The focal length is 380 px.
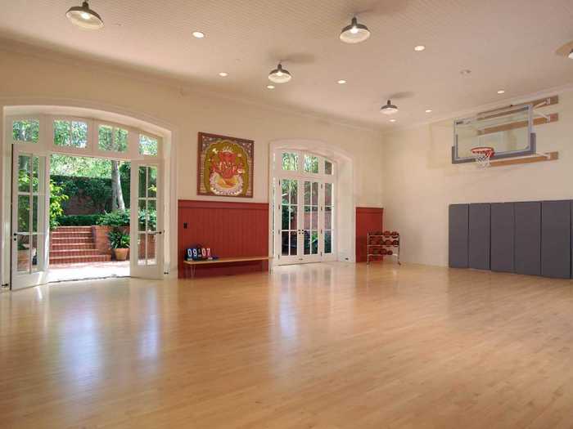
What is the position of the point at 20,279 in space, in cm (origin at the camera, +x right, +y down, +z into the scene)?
(-415, 101, 588)

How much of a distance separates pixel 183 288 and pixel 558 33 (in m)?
6.70

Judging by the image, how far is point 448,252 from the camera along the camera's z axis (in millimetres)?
9227

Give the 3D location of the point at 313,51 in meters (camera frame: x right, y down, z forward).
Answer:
(0.41, -2.53, 5.82)

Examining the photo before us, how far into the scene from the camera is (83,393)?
7.93ft

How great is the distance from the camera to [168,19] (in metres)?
4.90

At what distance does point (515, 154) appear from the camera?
776cm

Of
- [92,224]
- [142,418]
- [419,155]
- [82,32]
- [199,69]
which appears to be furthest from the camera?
[92,224]

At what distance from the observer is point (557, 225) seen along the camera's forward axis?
24.2 feet

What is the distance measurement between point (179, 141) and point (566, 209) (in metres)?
7.58

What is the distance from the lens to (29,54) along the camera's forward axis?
5.78 m

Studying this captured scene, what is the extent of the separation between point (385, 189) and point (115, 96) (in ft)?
24.2

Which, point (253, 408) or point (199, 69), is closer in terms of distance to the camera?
point (253, 408)

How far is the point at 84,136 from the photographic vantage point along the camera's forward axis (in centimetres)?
670

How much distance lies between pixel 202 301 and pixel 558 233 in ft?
22.5

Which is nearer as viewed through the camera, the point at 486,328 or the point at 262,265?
the point at 486,328

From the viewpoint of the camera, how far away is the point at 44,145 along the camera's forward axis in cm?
622

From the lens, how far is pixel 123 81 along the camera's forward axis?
21.8 feet

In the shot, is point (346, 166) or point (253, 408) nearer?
point (253, 408)

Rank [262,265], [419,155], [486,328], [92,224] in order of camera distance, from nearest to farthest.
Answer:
[486,328], [262,265], [419,155], [92,224]

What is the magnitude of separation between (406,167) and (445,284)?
4.47 meters

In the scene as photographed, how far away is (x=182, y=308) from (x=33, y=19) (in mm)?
4230

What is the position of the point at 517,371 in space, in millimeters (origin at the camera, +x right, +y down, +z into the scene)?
(1739, 1182, 2830)
